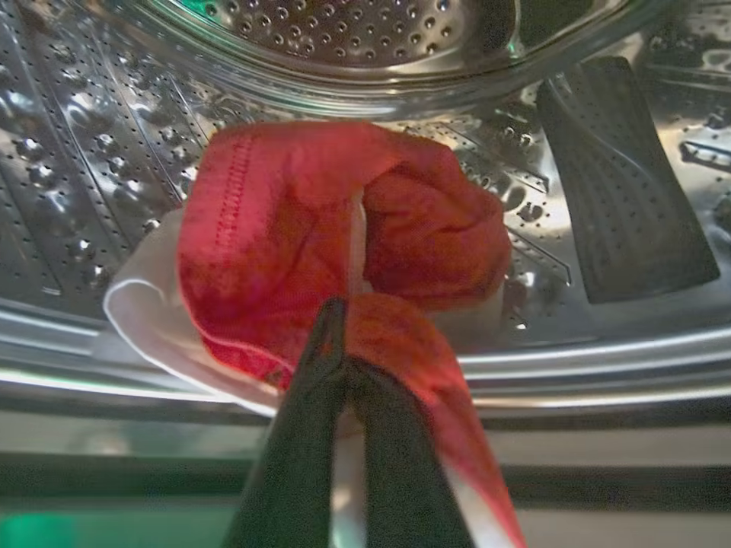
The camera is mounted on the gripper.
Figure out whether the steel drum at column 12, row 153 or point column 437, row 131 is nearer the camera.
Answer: steel drum at column 12, row 153
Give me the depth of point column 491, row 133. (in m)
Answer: 0.287
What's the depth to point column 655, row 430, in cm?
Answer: 11.0
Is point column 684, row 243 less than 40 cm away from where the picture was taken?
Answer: yes
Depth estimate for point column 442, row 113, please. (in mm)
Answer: 311
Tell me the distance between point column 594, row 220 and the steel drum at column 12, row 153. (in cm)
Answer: 32.2
